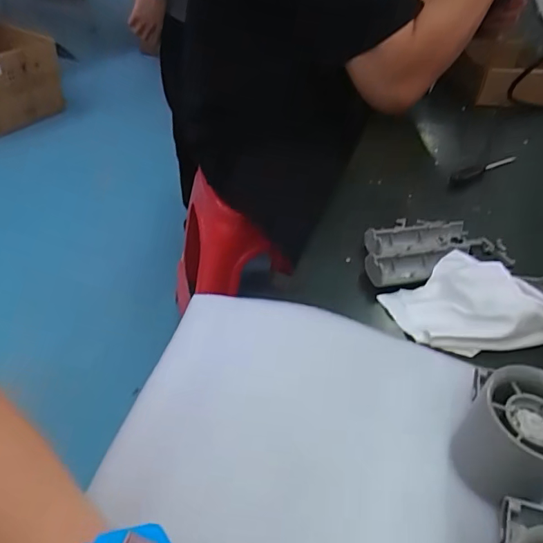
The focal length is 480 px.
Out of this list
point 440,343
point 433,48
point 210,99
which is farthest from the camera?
point 210,99

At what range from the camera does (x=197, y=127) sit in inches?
49.83

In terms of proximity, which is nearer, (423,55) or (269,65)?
(423,55)

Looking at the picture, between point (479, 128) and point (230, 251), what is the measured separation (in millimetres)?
523

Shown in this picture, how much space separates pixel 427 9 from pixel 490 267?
0.418 m

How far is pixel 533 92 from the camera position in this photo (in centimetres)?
72.6

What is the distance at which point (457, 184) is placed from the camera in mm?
574

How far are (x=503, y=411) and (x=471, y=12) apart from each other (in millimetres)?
589

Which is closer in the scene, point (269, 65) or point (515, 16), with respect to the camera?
point (515, 16)

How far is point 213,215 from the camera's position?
1028mm

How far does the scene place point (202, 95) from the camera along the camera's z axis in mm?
1151

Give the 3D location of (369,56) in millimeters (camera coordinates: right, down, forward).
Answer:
(129, -282, 637)

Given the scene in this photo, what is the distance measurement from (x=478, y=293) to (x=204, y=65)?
0.891 meters

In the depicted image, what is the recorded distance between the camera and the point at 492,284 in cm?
37.6

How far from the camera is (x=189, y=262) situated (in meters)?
1.365

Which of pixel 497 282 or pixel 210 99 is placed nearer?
pixel 497 282

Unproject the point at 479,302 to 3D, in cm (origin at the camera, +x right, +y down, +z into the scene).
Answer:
(15.7, 2.3, 36.6)

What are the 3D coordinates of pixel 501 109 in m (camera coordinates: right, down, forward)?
(0.357, -0.252, 0.752)

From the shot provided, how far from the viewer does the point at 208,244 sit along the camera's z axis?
1.061 meters

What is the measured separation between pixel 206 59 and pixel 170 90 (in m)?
0.222

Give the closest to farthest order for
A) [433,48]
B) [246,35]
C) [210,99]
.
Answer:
[433,48]
[246,35]
[210,99]

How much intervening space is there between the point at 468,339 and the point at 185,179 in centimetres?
119.2

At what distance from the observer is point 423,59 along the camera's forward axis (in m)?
0.627
